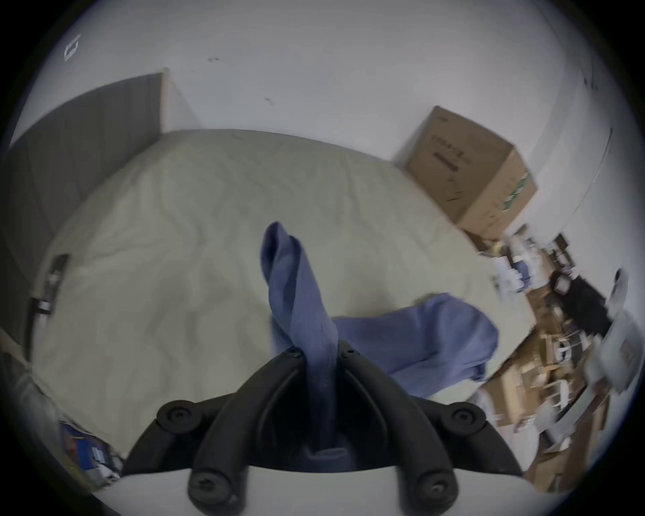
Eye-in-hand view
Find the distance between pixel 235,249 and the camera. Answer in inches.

About 12.8 inches.

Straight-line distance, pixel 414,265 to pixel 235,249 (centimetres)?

About 41.7 centimetres.

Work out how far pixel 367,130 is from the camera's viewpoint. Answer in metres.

About 0.923 metres.

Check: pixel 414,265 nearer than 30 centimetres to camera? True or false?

False.

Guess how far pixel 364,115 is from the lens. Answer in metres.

About 0.852 metres.

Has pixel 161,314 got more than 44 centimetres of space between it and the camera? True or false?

False.

